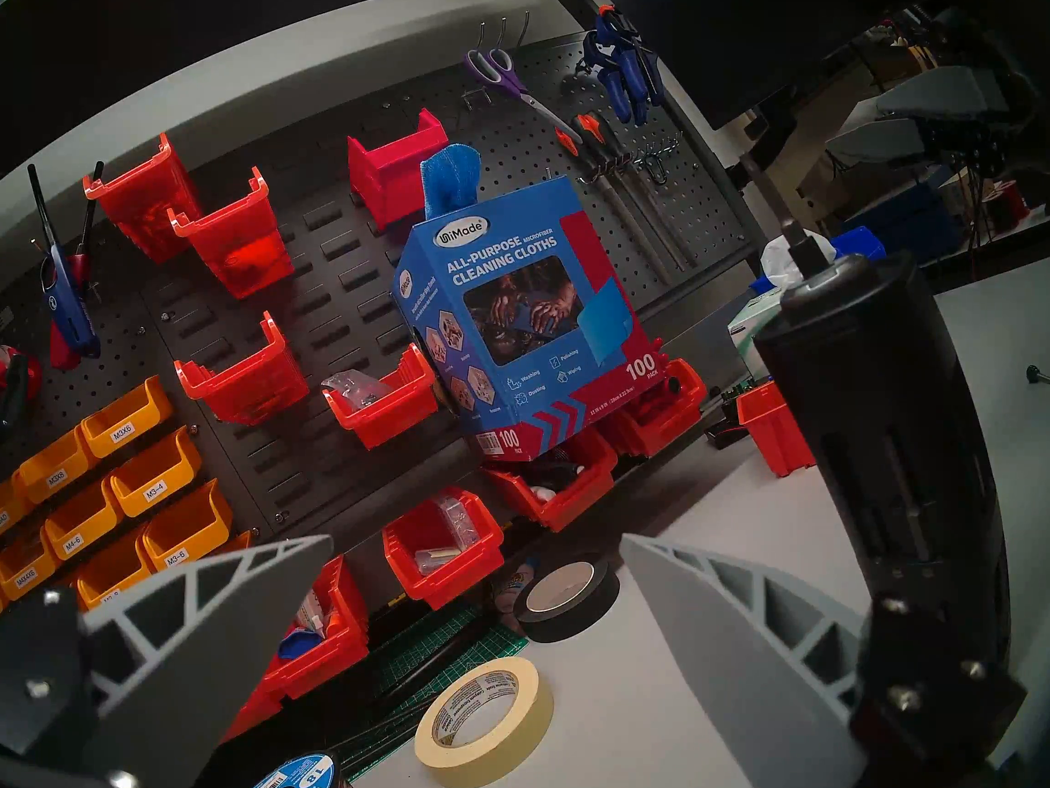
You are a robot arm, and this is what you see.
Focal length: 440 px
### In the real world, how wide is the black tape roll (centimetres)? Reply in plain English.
Edge to edge, the black tape roll spans 10.5 centimeters.

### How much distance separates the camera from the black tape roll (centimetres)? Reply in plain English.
Along the camera's viewing axis, the black tape roll is 41.3 centimeters out.

